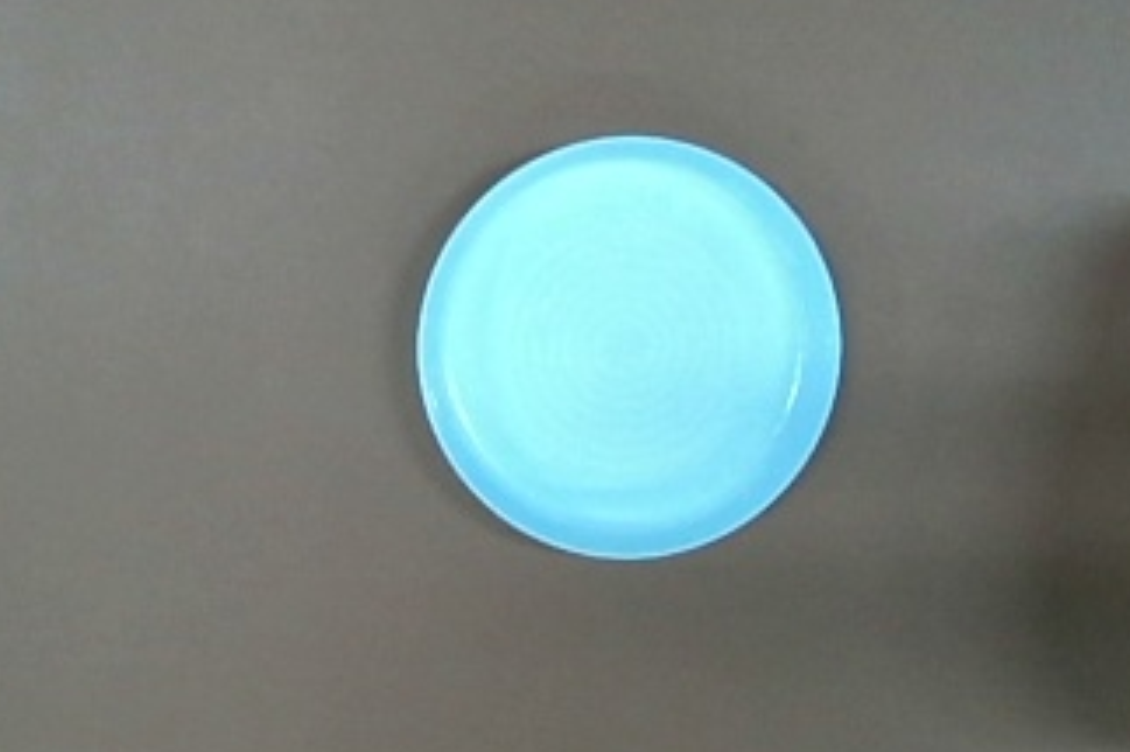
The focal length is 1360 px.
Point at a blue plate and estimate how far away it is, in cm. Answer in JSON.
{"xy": [631, 337], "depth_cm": 60.9}
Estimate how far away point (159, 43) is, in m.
0.600
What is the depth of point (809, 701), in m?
0.628
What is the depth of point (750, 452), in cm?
61.2
